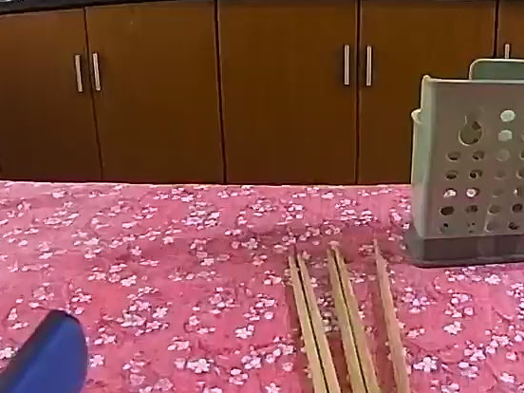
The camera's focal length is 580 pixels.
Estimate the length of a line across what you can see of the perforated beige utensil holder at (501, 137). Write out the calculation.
Actual span: about 15.4 cm
Opposite edges: (499, 261), (510, 59)
Apparent span = sqrt((510 - 499)^2 + (261 - 59)^2) = 202 px
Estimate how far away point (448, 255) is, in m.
0.42
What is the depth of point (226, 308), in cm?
36.9
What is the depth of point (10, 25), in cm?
148.9
